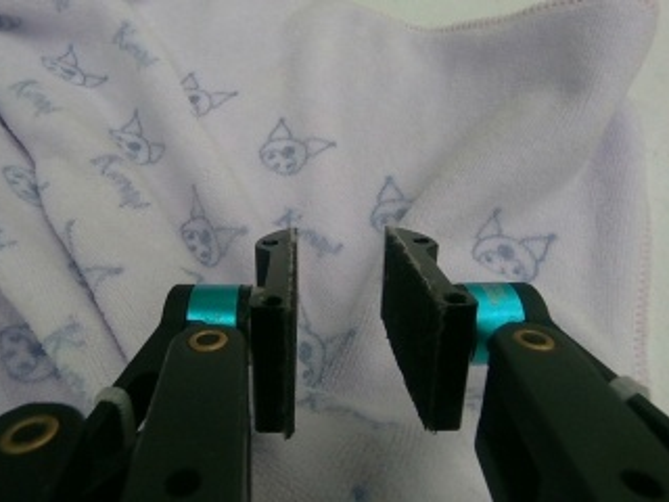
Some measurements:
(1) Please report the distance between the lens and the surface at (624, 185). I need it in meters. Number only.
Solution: 0.152
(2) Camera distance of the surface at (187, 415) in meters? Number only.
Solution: 0.054
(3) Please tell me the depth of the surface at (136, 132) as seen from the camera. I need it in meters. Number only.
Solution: 0.161
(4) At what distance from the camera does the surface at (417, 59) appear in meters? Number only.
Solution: 0.193
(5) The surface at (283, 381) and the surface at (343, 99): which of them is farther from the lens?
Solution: surface at (343, 99)
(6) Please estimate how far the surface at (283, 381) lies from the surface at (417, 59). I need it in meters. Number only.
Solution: 0.160
